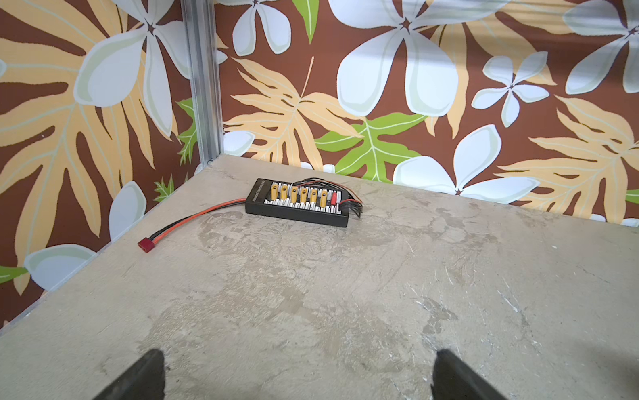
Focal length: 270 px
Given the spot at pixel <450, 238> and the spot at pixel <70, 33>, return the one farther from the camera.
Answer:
Between the spot at pixel <450, 238> and the spot at pixel <70, 33>, the object deeper in the scene is the spot at pixel <450, 238>.
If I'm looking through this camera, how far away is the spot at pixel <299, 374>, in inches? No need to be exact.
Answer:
From where the picture was taken, the spot at pixel <299, 374> is about 8 inches away.
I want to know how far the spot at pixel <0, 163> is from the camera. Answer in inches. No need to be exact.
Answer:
Relative to the camera, the spot at pixel <0, 163> sits at a depth of 9 inches.
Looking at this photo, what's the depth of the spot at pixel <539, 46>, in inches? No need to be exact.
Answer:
The distance between the lens and the spot at pixel <539, 46> is 16 inches.
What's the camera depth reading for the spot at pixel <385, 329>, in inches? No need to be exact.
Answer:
The depth at the spot at pixel <385, 329> is 10 inches.
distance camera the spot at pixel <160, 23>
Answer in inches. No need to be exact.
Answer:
The distance from the camera to the spot at pixel <160, 23> is 15 inches.
